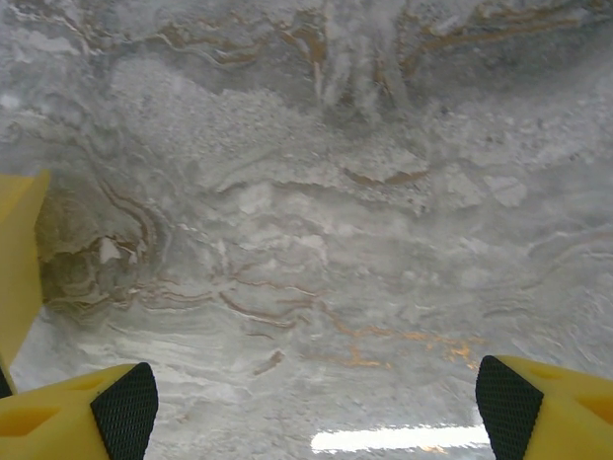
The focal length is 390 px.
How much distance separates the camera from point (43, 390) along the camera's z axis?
0.077 meters

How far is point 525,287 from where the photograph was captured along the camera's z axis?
6.04 inches

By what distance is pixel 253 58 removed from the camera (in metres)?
0.213

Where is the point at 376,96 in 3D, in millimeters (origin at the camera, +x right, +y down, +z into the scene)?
(33, -63, 180)

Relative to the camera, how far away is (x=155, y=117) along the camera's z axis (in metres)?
0.250

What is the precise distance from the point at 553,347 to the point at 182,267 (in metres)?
0.200

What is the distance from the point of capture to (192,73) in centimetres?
23.4

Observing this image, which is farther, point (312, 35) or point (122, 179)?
point (122, 179)

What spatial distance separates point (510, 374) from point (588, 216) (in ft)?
0.321

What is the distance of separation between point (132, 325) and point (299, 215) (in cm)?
15.2

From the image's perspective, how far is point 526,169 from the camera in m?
0.152

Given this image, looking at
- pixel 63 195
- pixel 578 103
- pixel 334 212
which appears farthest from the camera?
pixel 63 195

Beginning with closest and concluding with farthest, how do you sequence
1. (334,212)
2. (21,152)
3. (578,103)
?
(578,103) → (334,212) → (21,152)

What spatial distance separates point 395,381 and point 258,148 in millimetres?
139

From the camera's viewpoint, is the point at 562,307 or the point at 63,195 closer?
the point at 562,307

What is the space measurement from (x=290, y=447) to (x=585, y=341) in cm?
15.3

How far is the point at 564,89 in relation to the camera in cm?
14.5

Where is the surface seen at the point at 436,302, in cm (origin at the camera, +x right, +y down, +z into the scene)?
(5.8, 3.2, 17.0)

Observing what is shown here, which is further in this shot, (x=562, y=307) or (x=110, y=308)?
(x=110, y=308)

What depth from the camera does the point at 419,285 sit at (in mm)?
174

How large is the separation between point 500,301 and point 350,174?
87mm

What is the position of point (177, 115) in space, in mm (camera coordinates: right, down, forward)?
(-81, -71, 241)

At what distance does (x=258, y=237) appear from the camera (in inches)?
8.45
